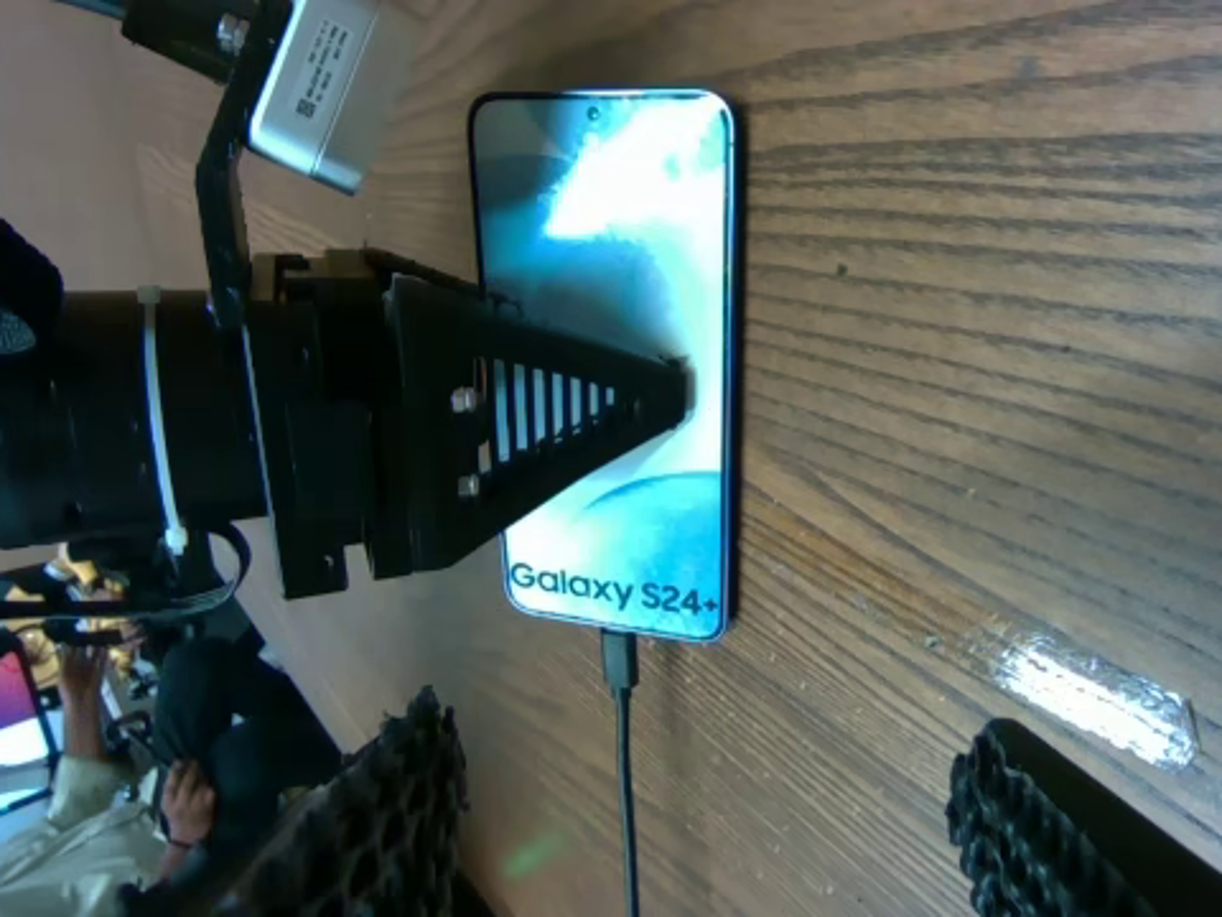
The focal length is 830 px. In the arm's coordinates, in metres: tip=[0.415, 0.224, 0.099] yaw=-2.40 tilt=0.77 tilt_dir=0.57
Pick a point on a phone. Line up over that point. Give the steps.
Phone: pixel (602, 166)
Where the gripper would land: (1097, 513)
Gap right in the picture ~ -0.136 m
Gap up in the picture ~ 0.069 m
Picture right, in the arm's axes = (cos(yaw), sin(yaw)) = (cos(-2.40), sin(-2.40)) = (-0.737, -0.675)
Picture up, in the arm's axes = (-sin(yaw), cos(yaw)) = (0.675, -0.737)
Move = gap right * picture right + gap up * picture up = -0.136 * (-0.737, -0.675) + 0.069 * (0.675, -0.737) = (0.147, 0.041) m
Target = tip + move = (0.415, 0.224) + (0.147, 0.041) = (0.562, 0.265) m
Distance to move = sqrt(0.147**2 + 0.041**2) = 0.153 m
Lined up to begin with (within 0.02 m)? 0.153 >= 0.02, so no
